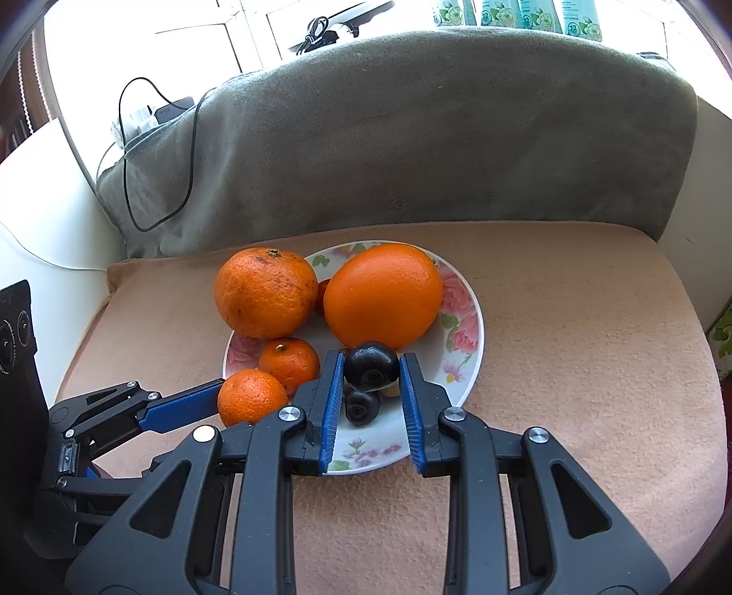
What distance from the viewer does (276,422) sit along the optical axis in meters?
0.073

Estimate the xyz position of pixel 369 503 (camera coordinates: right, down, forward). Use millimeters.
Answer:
(1, 119, 124)

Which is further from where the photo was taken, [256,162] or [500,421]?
[256,162]

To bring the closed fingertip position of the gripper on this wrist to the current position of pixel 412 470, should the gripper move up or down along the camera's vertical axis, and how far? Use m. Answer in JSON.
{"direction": "down", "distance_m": 0.065}

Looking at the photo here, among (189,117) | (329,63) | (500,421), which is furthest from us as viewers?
(189,117)

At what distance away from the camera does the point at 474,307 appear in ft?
0.532

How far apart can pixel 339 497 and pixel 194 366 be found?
0.598 ft

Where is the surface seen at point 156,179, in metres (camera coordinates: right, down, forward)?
(-0.256, -0.134, 0.253)

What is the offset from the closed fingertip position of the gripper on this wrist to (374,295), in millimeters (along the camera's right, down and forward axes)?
(3, -33, 24)

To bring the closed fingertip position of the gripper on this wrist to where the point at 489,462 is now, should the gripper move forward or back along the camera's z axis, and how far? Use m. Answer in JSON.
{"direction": "back", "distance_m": 0.073}

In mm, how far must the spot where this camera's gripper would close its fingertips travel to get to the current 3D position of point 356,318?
36

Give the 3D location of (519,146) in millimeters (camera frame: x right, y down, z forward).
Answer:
(120, -112, 178)

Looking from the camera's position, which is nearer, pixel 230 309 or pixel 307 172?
pixel 230 309

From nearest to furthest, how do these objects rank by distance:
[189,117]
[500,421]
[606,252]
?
1. [500,421]
2. [606,252]
3. [189,117]

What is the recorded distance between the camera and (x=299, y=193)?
0.243m

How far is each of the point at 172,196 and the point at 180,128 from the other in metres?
0.091

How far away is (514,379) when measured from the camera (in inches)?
6.04

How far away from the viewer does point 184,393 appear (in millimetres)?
118

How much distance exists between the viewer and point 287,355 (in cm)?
16.6

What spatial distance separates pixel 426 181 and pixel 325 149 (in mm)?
89

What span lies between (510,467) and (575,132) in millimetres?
231

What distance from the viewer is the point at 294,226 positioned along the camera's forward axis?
27.7 centimetres

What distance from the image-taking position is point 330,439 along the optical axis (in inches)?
3.00

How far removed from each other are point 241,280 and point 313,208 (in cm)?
12.5

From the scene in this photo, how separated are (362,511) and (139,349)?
0.316 metres

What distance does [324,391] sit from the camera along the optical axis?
9.0cm

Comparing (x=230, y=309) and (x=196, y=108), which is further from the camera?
(x=196, y=108)
